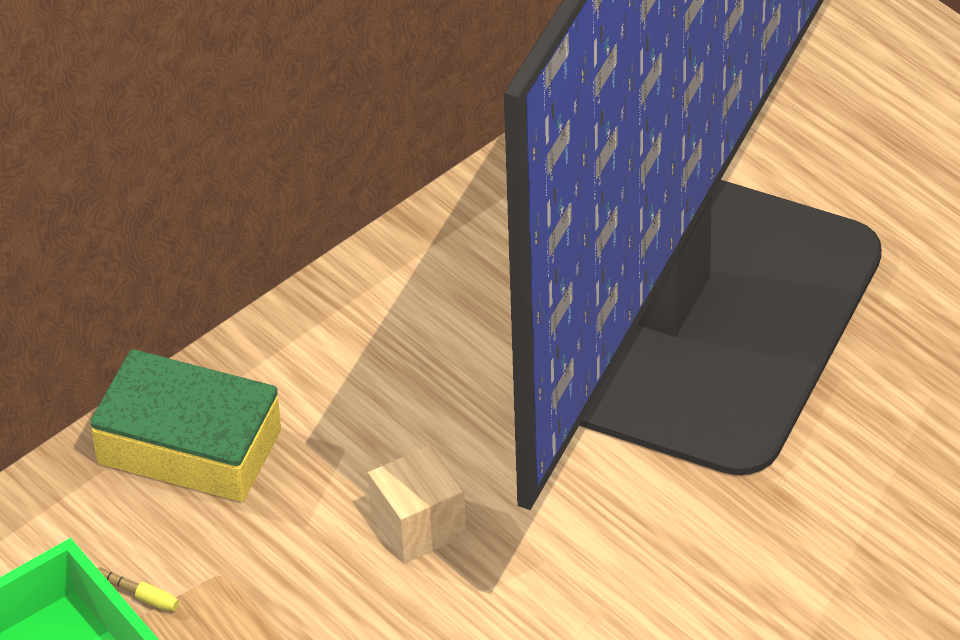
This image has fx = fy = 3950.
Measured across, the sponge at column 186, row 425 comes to seven centimetres.
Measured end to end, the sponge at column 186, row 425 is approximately eleven centimetres.
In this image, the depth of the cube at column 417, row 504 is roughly two hundred thirty centimetres.
